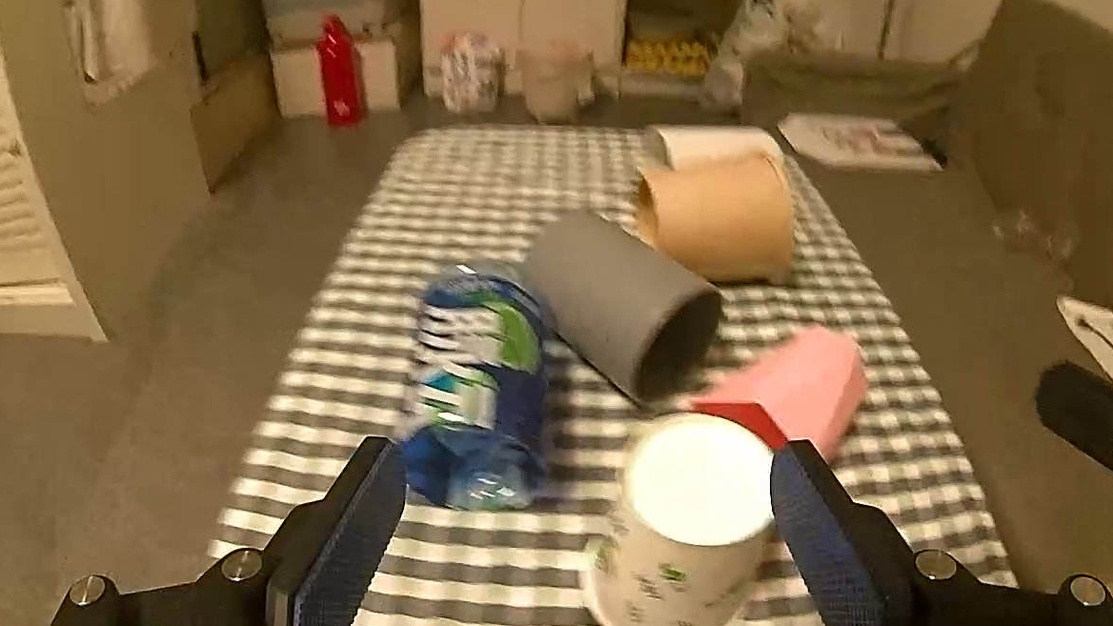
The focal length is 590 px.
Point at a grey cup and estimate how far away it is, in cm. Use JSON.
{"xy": [642, 317], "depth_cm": 27.4}
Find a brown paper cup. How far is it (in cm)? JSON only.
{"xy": [721, 219], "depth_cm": 35.0}
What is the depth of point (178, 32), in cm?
111.9
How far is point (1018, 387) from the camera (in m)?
0.60
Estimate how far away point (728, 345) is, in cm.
34.8
